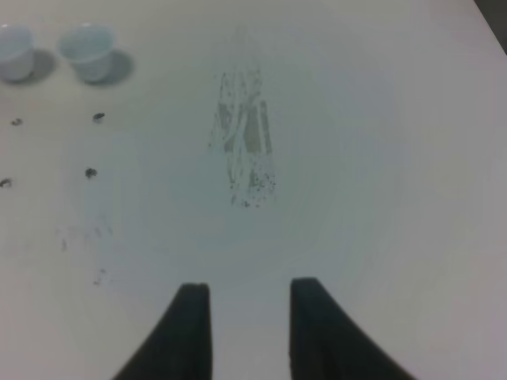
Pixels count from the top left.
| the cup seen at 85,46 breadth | 5 centimeters |
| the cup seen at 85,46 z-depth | 52 centimeters |
